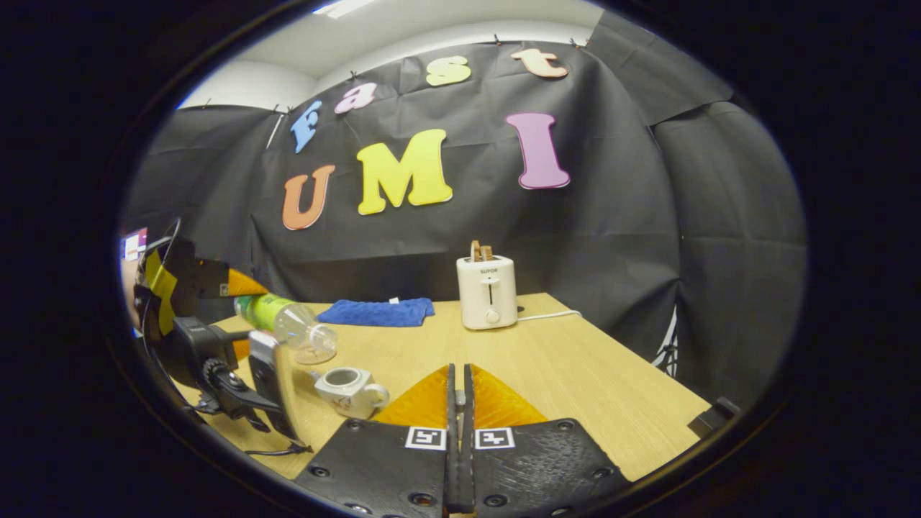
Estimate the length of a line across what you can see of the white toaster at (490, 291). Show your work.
Physical span ≈ 12.0 cm
Opposite edges: (460, 294), (515, 289)
Apparent span = √((515 − 460)² + (294 − 289)²) = 55 px
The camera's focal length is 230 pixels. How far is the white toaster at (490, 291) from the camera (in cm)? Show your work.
Depth = focal length × physical span ÷ apparent span = 230 × 12.0 ÷ 55 = 50.2 cm
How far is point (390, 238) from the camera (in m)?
0.745
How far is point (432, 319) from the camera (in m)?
0.594
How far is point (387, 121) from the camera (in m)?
0.730
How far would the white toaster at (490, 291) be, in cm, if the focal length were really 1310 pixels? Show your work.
Depth = focal length × physical span ÷ apparent span = 1310 × 12.0 ÷ 55 = 285.8 cm
